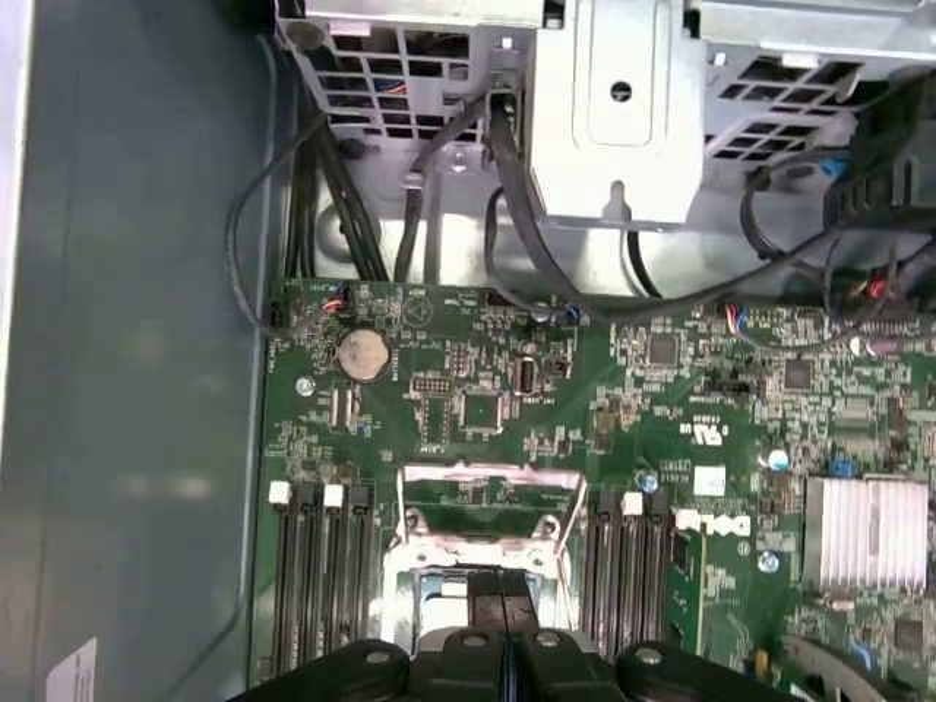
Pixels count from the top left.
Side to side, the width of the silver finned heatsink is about 5 centimeters.
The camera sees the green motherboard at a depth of 24 centimeters.
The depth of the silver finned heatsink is 23 centimeters.
